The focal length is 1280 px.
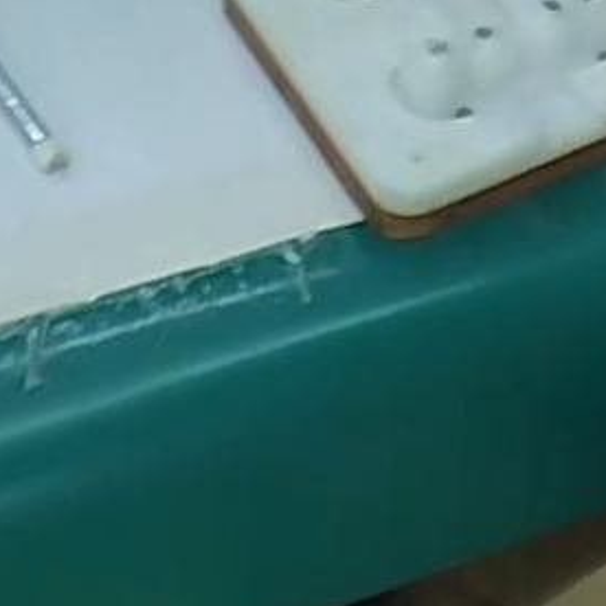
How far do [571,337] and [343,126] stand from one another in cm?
8.3

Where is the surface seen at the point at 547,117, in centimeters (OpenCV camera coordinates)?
(5.8, -4.4, 30.5)

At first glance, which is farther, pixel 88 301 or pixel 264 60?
pixel 264 60

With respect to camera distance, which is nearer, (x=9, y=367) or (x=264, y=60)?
(x=9, y=367)

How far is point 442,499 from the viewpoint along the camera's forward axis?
0.34 meters

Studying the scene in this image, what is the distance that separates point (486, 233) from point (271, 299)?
2.17 inches

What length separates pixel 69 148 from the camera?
32.2cm

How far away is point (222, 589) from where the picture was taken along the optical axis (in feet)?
1.08

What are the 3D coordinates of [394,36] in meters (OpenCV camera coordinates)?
(0.023, -0.066, 0.319)

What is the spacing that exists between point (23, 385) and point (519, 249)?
0.12 meters

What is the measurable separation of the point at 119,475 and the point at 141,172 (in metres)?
0.08

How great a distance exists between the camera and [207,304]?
11.81 inches

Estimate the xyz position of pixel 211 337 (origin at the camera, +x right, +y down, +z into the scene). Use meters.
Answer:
(-0.022, 0.008, 0.301)

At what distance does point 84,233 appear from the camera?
308mm

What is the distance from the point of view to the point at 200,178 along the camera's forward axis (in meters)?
0.32

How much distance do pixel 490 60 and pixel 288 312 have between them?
77 millimetres

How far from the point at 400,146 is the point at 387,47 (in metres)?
0.04

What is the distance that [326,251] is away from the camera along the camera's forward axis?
1.008 ft

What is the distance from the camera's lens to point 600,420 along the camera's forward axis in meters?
0.35

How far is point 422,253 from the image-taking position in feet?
1.01
